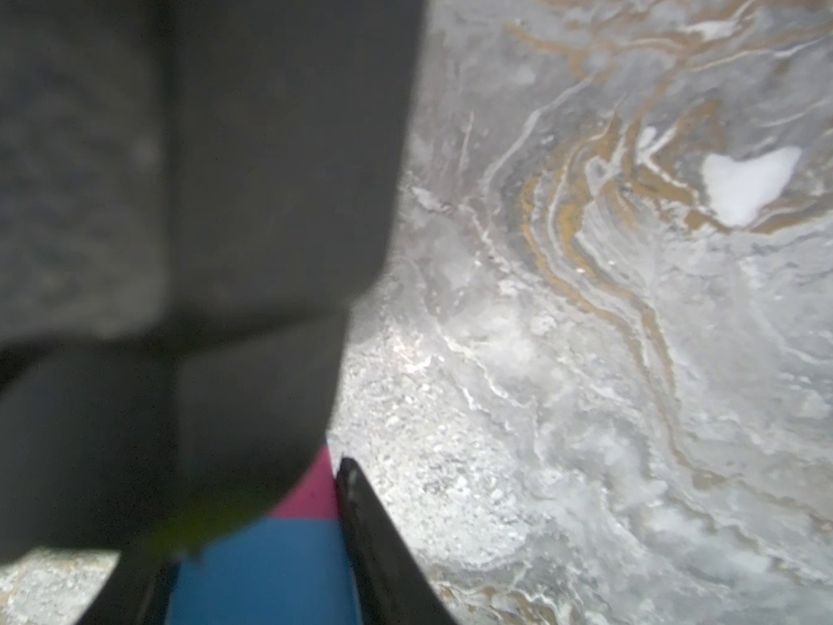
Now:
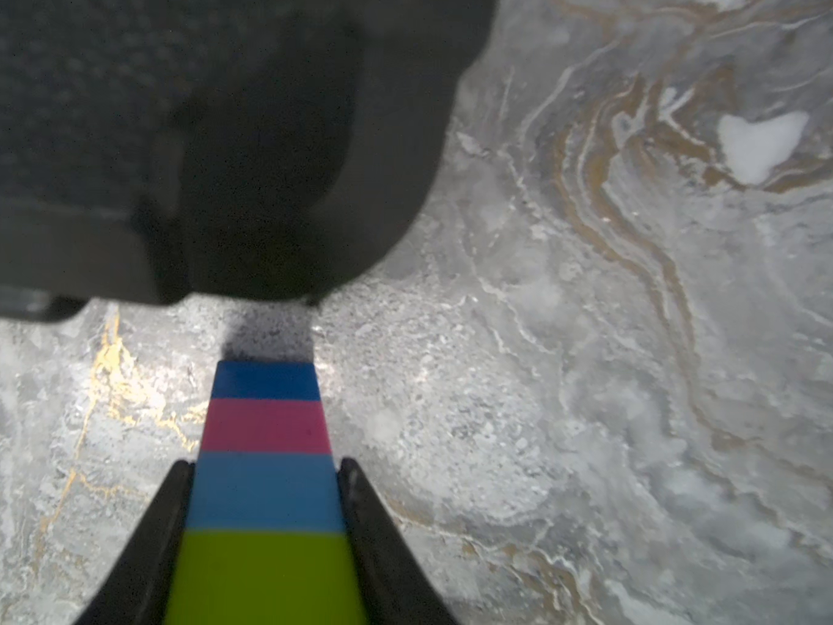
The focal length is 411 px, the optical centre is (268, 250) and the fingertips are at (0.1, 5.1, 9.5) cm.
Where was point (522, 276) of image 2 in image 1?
[491, 333]
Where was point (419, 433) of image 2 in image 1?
[389, 491]
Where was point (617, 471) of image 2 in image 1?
[596, 513]
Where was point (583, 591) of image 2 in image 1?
[563, 622]
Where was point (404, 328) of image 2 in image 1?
[367, 391]
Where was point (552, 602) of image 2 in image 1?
out of view
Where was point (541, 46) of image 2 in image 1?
[504, 88]
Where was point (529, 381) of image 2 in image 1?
[502, 435]
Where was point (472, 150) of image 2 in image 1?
[430, 205]
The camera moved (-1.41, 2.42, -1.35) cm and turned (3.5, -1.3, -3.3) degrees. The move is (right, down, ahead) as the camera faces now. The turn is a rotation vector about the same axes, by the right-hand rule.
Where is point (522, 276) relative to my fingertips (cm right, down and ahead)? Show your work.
Match in image 1: (491, 333)
Lens distortion: small
Corrected for the turn = (491, 333) rotated by (-3.5, 1.3, 3.3) degrees = (501, 374)
Parallax in y = 374 - 276 = 98 px
Pixels from centre = 374 - 250 = 124 px
Depth = (focal length * move down - pixels from centre * move ahead) / parallax = (411 * 2.42 - 124 * (-1.35)) / 98 = (994.62 - (-167.4)) / 98 = 1162.02 / 98 = 11.9 cm
Right of the camera = (x - centre x) * depth / focal length = (522 - 268) * 11.9 / 411 = 7.4 cm
Down from the camera = (y - centre y) * depth / focal length = (276 - 250) * 11.9 / 411 = 0.8 cm
From the fingertips = (right, down, depth) - fingertips = (7.4, 0.8, 11.9) - (0.1, 5.1, 9.5) = (7.3, -4.3, 2.4) cm
Would the fingertips close on that exact spot? no
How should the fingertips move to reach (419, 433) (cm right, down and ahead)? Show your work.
Match in image 1: (389, 491)
Lens distortion: small
Corrected for the turn = (389, 491) rotated by (-3.5, 1.3, 3.3) degrees = (389, 535)
Parallax in y = 535 - 433 = 102 px
Pixels from centre = 535 - 250 = 285 px
Depth = (focal length * move down - pixels from centre * move ahead) / parallax = (411 * 2.42 - 285 * (-1.35)) / 102 = (994.62 - (-384.75)) / 102 = 1379.37 / 102 = 13.5 cm
Right of the camera ~ 5.0 cm
Down from the camera ~ 5.6 cm
From the fingertips = (right, down, depth) - fingertips = (5.0, 5.6, 13.5) - (0.1, 5.1, 9.5) = (4.9, 0.5, 4.0) cm
Would the fingertips close on that exact spot? no
